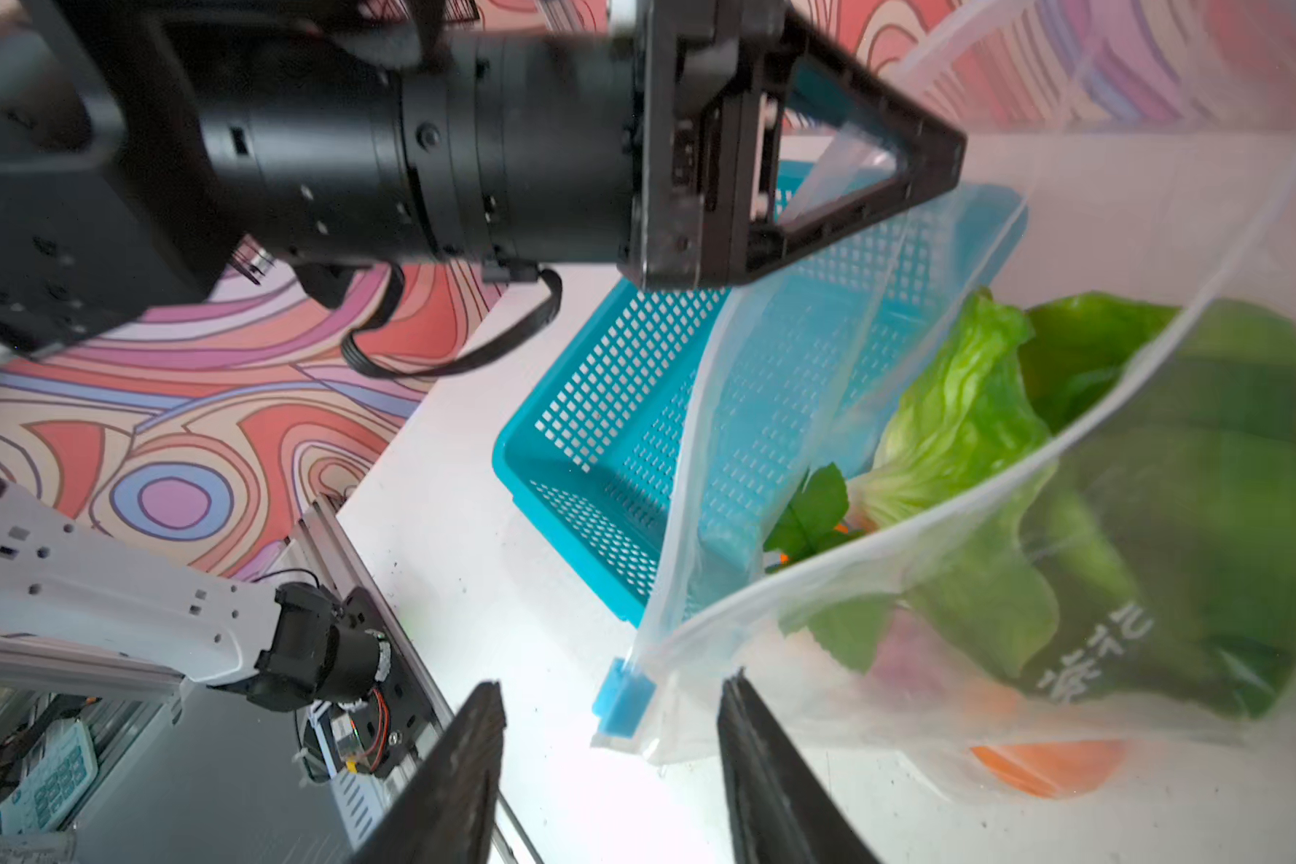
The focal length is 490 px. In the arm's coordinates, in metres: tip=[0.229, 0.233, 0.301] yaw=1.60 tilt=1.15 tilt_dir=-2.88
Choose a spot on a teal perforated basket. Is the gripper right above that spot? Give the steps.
Teal perforated basket: pixel (591, 437)
Going straight down, the gripper lands at: (815, 769)
Gap right in the picture ≈ -0.144 m
Gap up in the picture ≈ 0.258 m
Picture right, in the arm's axes = (cos(yaw), sin(yaw)) = (cos(1.60), sin(1.60)) = (-0.029, 1.000)
Picture up, in the arm's axes = (-sin(yaw), cos(yaw)) = (-1.000, -0.029)
Move = gap right × picture right + gap up × picture up = -0.144 × (-0.029, 1.000) + 0.258 × (-1.000, -0.029) = (-0.254, -0.151) m
New position = tip + move = (0.229, 0.233) + (-0.254, -0.151) = (-0.025, 0.082) m
Length of the move = √((-0.254)² + (-0.151)²) = 0.295 m
Lined up (within 0.02 m)? 0.295 ≥ 0.02, so no
